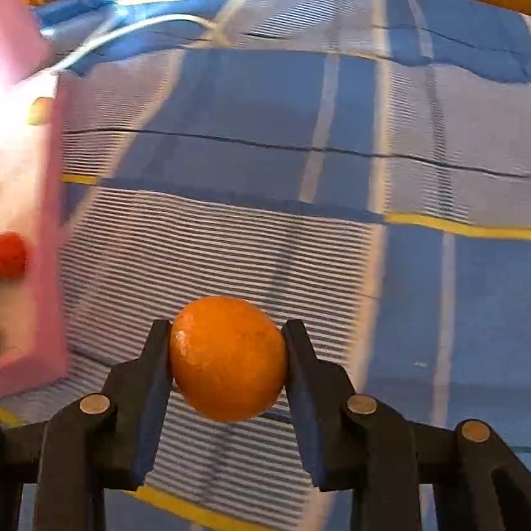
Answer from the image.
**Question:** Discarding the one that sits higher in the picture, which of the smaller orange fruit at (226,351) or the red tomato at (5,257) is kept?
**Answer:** the smaller orange fruit

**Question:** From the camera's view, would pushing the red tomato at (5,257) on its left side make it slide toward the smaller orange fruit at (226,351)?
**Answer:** yes

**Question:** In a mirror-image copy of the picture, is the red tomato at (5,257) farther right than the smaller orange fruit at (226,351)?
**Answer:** yes

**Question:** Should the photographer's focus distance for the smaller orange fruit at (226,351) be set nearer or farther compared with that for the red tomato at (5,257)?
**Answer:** nearer

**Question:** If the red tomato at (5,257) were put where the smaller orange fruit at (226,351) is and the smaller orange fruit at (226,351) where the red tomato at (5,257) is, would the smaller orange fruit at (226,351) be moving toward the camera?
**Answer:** no

